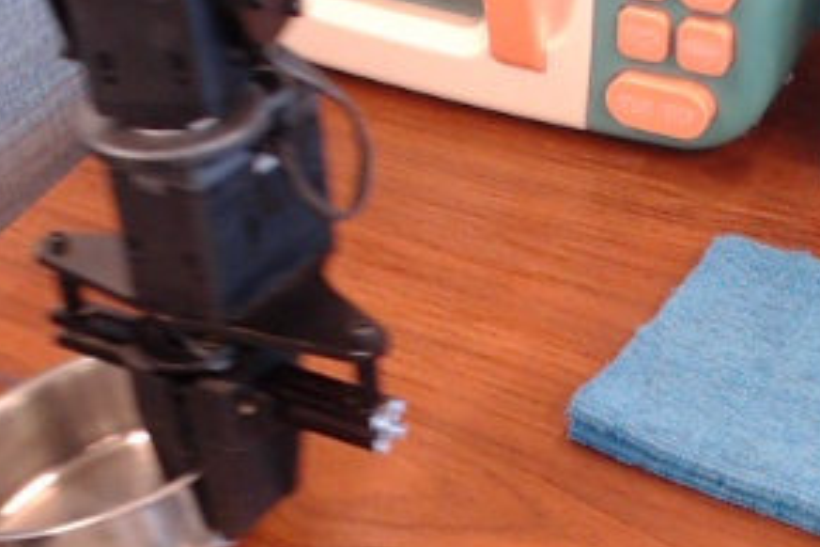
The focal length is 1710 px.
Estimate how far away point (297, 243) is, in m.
0.41
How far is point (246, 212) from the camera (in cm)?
38.7
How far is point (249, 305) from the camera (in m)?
0.40
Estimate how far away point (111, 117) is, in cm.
36.8
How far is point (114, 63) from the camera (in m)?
0.36
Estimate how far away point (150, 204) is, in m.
0.38
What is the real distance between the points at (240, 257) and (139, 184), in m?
0.03
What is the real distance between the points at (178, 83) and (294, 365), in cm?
7.5
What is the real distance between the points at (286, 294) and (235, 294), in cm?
1.3
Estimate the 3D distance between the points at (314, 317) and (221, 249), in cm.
2.5
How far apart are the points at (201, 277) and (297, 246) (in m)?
0.03
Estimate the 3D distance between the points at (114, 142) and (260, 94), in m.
0.04
